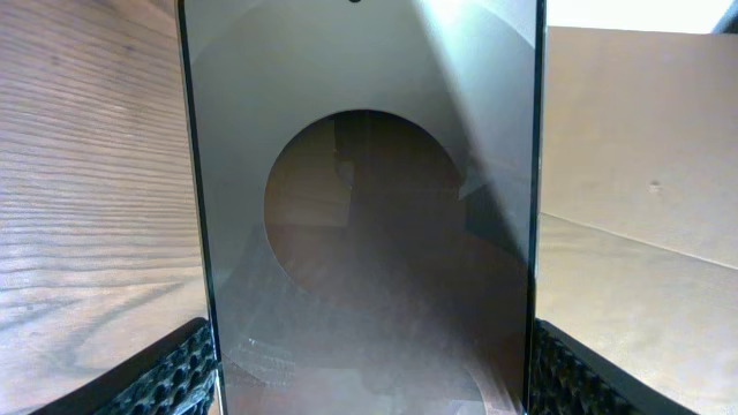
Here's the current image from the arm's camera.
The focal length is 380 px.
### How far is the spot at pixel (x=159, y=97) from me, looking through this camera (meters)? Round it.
0.25m

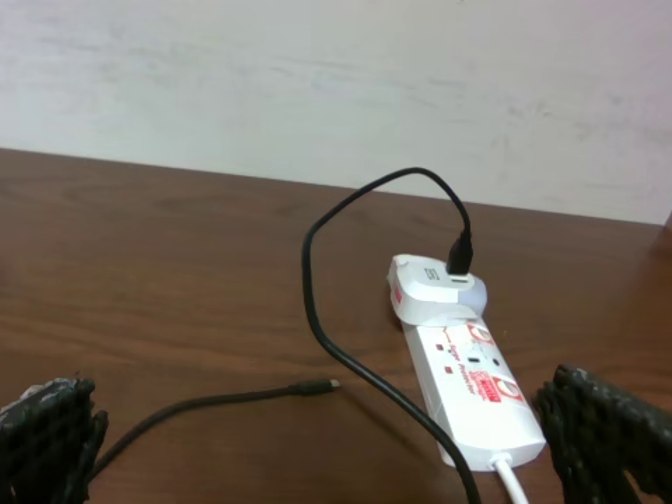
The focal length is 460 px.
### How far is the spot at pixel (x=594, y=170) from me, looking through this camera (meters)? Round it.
0.62m

